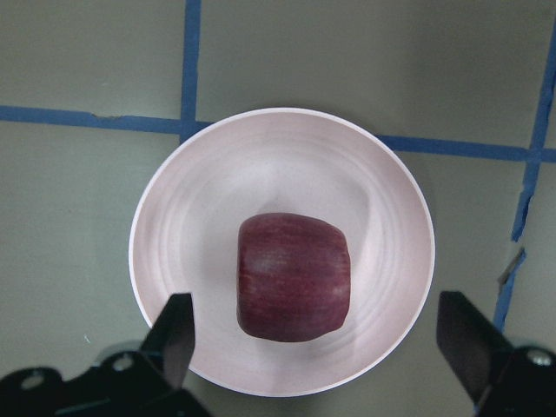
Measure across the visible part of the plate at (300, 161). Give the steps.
True size ~ 19.3 cm
Edges: (182, 144), (383, 357)
Apparent size = sqrt((383 - 182)**2 + (357 - 144)**2) = 293 px
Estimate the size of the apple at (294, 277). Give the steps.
True size ~ 7.1 cm
Edges: (294, 214), (294, 341)
Apparent size = 341 - 214 = 127 px
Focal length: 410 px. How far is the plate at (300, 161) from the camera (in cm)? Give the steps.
Depth = focal length * true size / apparent size = 410 * 19.3 / 293 = 27.0 cm
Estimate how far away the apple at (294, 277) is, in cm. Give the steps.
Depth = focal length * true size / apparent size = 410 * 7.1 / 127 = 22.9 cm
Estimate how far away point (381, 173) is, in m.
0.260
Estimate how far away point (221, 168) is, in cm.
26.8
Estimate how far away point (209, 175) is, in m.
0.268
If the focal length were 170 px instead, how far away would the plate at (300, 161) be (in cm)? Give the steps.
Depth = focal length * true size / apparent size = 170 * 19.3 / 293 = 11.2 cm
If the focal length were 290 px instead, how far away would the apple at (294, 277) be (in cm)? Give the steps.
Depth = focal length * true size / apparent size = 290 * 7.1 / 127 = 16.2 cm
